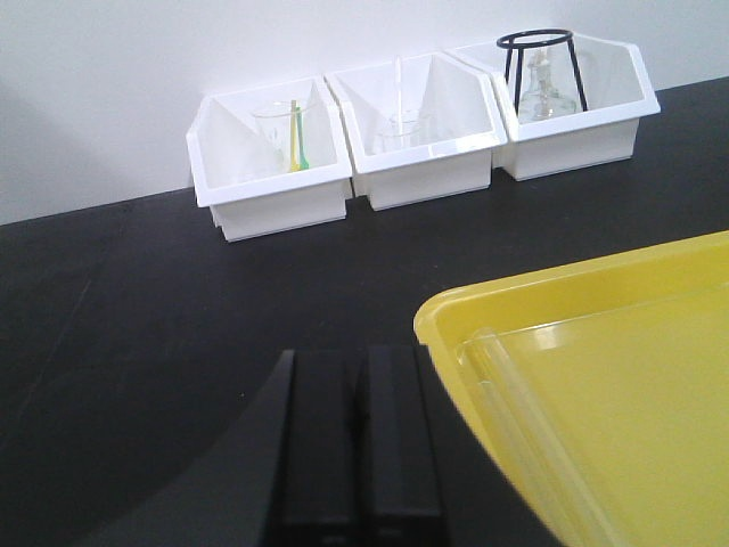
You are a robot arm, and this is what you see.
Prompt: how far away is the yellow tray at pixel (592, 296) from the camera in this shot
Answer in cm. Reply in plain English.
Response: 38.0 centimeters, roughly.

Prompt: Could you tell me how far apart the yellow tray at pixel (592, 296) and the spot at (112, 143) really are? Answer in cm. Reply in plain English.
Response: Straight line: 60.1 centimeters.

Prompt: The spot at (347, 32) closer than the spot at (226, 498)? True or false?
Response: false

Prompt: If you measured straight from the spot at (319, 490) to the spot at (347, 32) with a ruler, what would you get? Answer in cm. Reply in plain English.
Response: Best guess: 69.7 centimeters.

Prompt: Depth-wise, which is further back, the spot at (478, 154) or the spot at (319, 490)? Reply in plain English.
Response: The spot at (478, 154) is further.

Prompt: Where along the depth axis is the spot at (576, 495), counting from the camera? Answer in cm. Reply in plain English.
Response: The depth is 27.1 centimeters.

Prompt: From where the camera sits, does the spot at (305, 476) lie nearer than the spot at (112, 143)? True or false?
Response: true

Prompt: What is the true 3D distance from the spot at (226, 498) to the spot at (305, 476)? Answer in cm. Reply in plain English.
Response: It comes to 1.4 centimeters.

